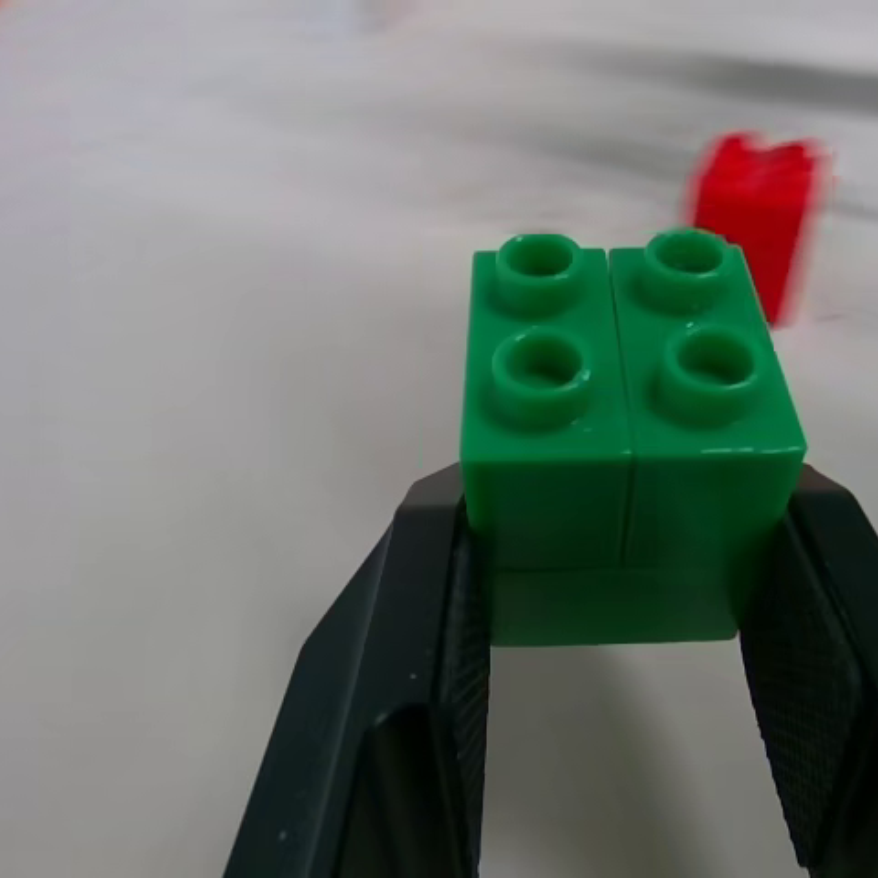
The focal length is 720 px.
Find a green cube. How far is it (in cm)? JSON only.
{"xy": [641, 428], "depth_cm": 7.2}
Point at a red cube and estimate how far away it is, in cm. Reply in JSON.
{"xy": [758, 214], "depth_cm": 18.4}
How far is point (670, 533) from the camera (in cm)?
7.7
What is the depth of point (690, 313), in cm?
8.3
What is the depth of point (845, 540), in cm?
7.1
